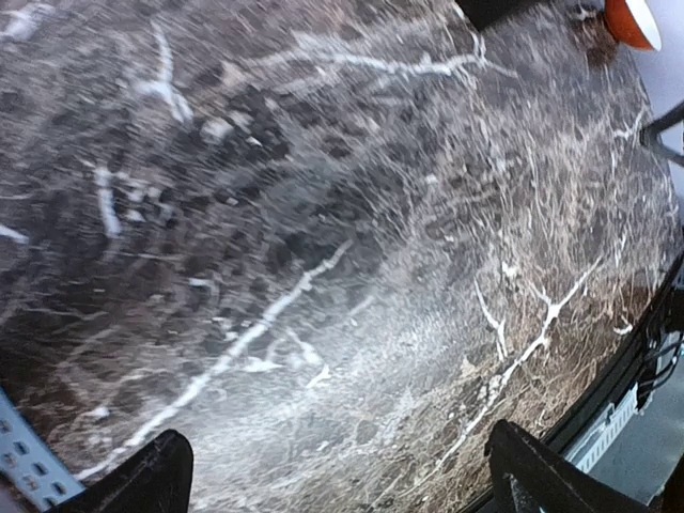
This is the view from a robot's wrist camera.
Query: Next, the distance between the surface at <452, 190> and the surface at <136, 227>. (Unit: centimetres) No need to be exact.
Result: 20
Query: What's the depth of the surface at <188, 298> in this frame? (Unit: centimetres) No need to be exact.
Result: 18
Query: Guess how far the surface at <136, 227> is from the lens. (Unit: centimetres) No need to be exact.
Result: 17
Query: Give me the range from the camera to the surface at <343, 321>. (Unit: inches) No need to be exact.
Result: 8
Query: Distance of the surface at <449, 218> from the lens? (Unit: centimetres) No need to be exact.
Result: 24
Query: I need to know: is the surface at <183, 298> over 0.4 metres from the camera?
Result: Nope.
